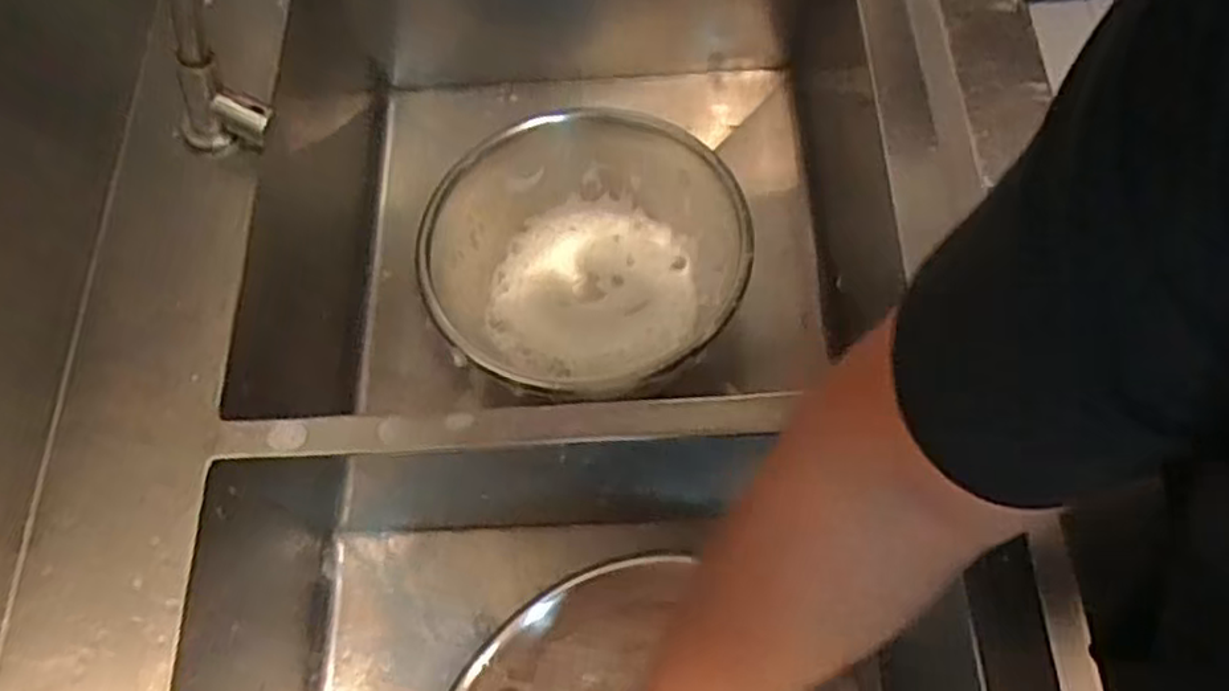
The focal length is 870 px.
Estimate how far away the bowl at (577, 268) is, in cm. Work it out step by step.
Edges: (416, 253), (754, 253)
Real span ~ 29.5 cm
Apparent span = 754 - 416 = 338 px
Depth = focal length * real span / apparent span = 870 * 29.5 / 338 = 75.9 cm
